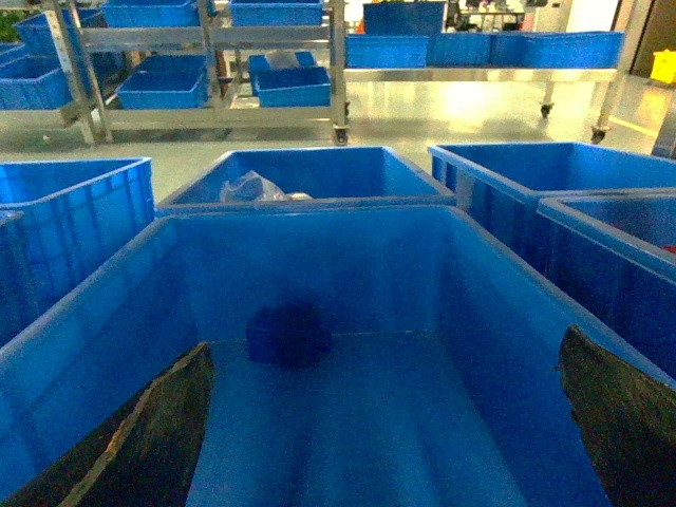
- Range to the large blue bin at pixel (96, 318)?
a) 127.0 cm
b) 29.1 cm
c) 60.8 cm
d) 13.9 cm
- b
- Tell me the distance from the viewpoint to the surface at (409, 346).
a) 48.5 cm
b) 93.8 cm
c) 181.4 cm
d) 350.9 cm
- a
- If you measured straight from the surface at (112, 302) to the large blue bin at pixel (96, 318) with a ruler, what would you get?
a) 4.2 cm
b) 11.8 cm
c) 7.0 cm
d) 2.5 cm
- d
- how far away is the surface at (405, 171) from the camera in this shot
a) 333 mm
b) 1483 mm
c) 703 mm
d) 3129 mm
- c
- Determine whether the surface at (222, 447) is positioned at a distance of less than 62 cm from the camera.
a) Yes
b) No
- a
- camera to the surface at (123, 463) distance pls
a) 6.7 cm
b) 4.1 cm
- a
